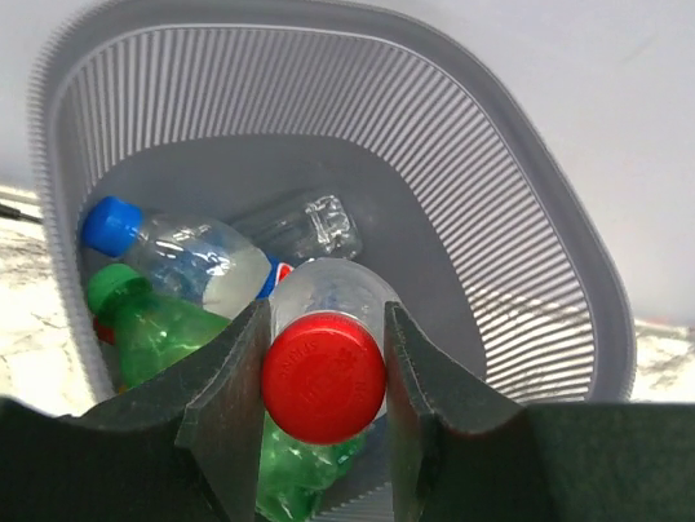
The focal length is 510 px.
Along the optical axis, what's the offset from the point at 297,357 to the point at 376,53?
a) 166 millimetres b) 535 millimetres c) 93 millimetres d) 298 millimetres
a) 166 millimetres
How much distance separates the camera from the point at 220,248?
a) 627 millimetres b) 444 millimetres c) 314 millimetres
c) 314 millimetres
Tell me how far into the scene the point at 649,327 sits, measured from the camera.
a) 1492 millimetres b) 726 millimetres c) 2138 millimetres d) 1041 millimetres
b) 726 millimetres
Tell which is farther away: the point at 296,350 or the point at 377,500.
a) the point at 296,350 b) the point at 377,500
b) the point at 377,500
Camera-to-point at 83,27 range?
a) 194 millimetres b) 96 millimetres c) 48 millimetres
a) 194 millimetres
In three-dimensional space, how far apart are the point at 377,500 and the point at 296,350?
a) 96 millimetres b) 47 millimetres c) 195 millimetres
c) 195 millimetres
